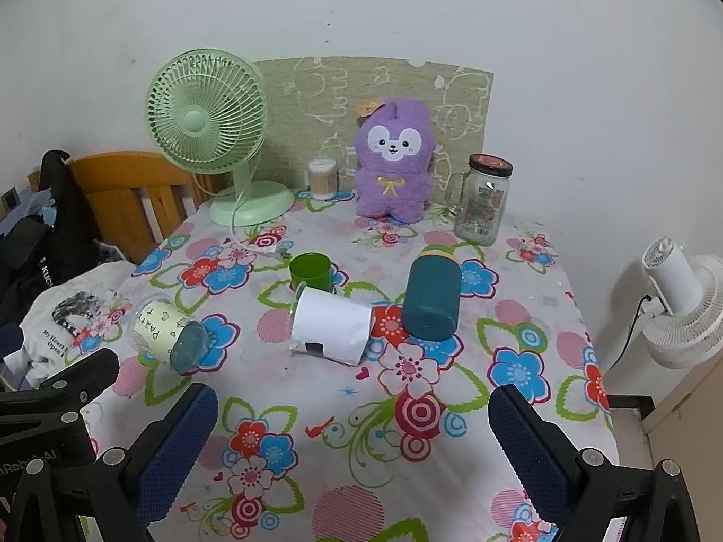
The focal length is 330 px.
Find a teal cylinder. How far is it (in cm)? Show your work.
Pixel: (432, 294)
Endpoints: (405, 291), (459, 295)
Apparent size = sqrt((459 - 405)**2 + (295 - 291)**2) = 54 px
Real size ~ 6.3 cm
Depth = focal length * real size / apparent size = 330 * 6.3 / 54 = 38.5 cm
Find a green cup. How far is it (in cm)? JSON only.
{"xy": [311, 268], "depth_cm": 42.6}
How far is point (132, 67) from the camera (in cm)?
51.3
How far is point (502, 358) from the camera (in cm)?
34.9
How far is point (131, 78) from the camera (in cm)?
53.4
